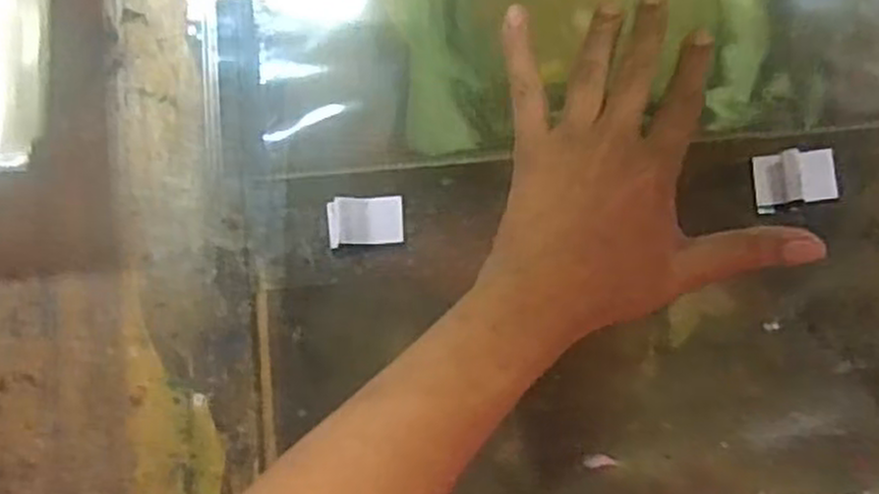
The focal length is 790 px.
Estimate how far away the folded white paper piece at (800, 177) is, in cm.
41.4
